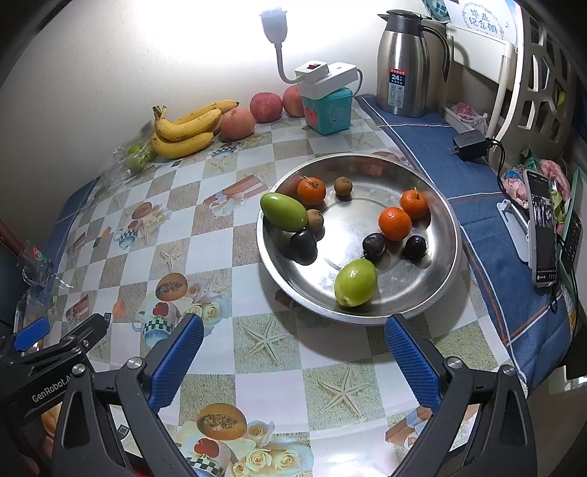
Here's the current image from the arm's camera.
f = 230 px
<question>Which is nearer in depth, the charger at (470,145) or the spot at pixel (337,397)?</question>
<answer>The spot at pixel (337,397)</answer>
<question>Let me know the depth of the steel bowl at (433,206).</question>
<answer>24.2 centimetres</answer>
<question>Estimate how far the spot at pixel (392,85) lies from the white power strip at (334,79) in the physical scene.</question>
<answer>18.8 centimetres</answer>
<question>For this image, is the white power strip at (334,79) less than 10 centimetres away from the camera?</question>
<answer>No</answer>
